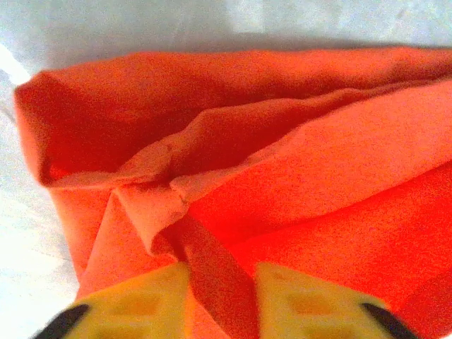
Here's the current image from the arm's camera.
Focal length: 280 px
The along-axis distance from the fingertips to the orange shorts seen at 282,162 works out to 2.2 cm.
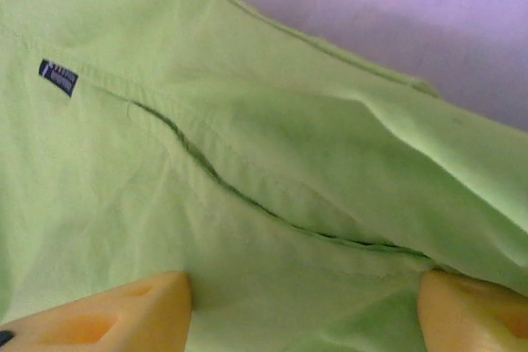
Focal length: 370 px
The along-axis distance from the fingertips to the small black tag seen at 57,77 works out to 6.6 cm.
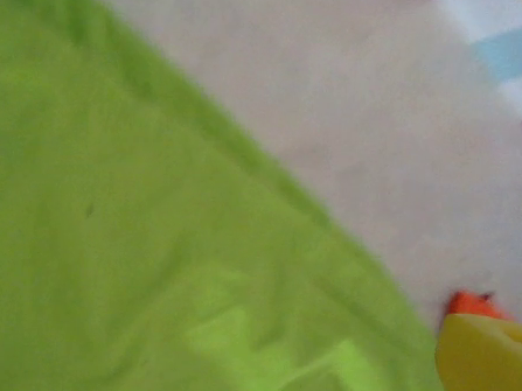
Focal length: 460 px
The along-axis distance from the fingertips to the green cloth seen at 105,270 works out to 13.3 cm.
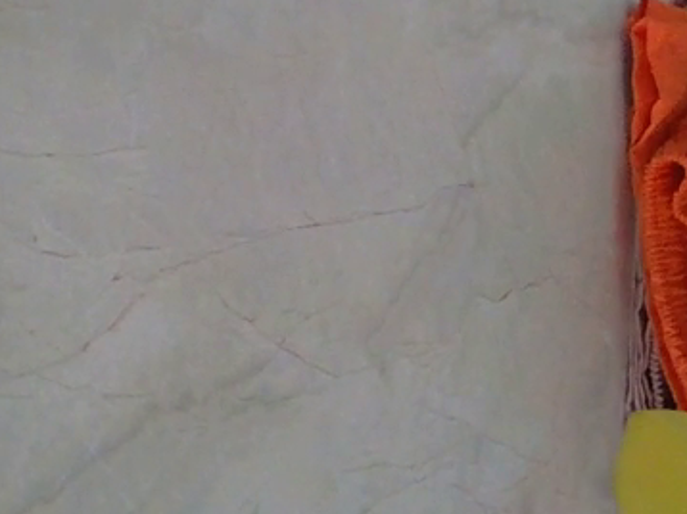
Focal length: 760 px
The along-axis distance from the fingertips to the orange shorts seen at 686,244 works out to 26.4 cm.
